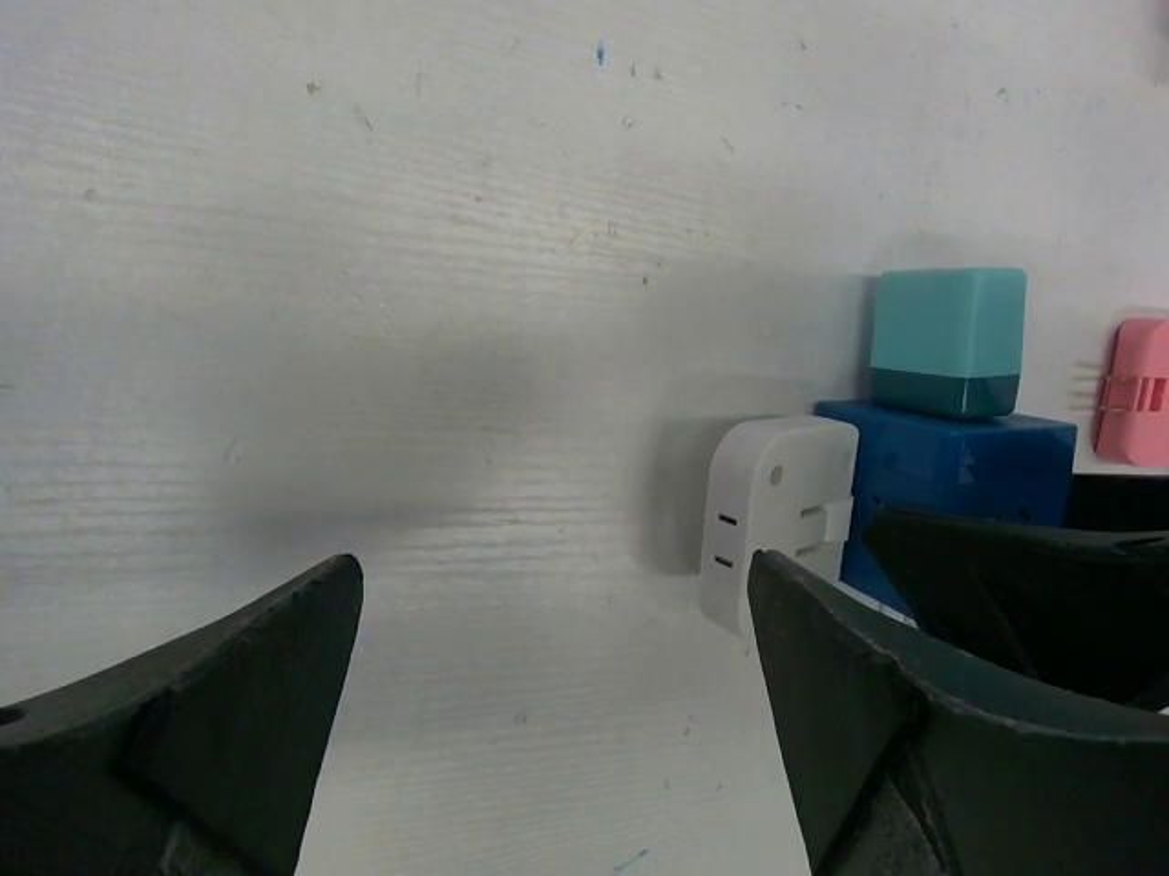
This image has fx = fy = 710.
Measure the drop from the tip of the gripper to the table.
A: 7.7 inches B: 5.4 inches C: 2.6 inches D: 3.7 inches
C
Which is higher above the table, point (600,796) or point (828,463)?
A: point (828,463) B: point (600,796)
A
